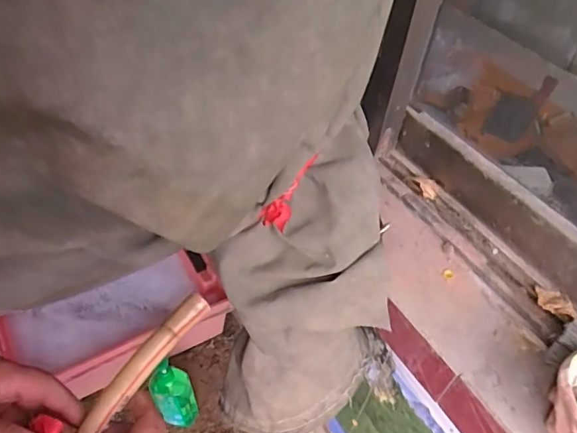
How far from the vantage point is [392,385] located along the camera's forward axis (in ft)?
2.44

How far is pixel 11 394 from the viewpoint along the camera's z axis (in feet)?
1.13

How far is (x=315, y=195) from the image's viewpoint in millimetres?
520

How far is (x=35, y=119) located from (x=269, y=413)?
52.3 centimetres

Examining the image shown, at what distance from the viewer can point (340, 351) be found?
2.118 ft

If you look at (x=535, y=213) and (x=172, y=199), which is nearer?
(x=172, y=199)

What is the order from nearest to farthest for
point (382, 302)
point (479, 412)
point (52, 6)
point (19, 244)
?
point (52, 6) → point (19, 244) → point (479, 412) → point (382, 302)

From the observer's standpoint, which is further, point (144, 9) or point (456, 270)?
point (456, 270)

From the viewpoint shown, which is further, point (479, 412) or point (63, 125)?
point (479, 412)

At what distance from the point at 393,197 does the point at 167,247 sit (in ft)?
1.11

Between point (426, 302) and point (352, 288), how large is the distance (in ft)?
0.33

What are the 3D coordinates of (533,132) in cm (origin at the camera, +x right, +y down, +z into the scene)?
(51.4, -17.5, 108.9)

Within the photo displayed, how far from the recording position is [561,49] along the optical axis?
1.90 metres

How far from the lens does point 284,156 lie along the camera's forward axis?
33.0 centimetres

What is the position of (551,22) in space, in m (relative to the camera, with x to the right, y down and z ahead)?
(0.988, -0.728, 1.968)

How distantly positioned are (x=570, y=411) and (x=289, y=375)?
0.980 feet

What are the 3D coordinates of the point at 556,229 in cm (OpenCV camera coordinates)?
(26.9, 1.4, 52.0)

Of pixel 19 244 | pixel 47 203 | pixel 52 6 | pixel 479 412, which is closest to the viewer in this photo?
pixel 52 6

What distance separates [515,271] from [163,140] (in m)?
0.46

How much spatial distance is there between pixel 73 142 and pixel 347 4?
0.15 m

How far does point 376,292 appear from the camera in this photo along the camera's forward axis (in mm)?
538

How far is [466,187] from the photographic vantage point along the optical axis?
0.61 m

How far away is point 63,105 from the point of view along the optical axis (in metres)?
0.20
